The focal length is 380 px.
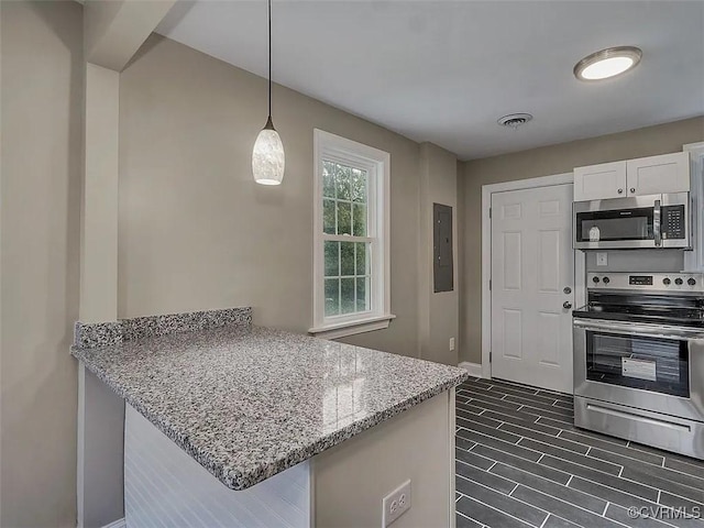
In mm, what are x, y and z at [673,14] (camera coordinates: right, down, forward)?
(1496, -1158, 1773)

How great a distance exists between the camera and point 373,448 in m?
1.04

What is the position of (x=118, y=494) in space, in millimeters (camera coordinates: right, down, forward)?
(-1118, 1102, 1824)

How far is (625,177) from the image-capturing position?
9.92 feet

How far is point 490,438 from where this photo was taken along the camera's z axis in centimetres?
275

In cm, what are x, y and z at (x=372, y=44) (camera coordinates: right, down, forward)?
(11, -116, 201)

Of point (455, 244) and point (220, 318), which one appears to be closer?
point (220, 318)

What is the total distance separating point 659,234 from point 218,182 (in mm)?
3128

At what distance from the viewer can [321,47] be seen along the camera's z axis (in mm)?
2051

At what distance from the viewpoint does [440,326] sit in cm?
382

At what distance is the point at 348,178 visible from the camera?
3.07 metres

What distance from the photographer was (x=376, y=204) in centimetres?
323

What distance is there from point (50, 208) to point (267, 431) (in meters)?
1.49

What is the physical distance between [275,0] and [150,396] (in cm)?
166

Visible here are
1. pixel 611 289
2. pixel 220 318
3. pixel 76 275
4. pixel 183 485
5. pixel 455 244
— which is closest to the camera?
pixel 183 485

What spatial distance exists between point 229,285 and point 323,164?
1.20 metres

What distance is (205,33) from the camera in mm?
1933

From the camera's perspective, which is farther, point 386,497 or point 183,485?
point 183,485

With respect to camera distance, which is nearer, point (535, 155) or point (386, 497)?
point (386, 497)

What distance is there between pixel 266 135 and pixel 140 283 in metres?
0.96

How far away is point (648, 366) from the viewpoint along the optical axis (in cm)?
265

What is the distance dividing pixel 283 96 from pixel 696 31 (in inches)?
88.1

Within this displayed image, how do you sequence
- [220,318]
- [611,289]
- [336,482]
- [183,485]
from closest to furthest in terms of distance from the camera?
[336,482] < [183,485] < [220,318] < [611,289]
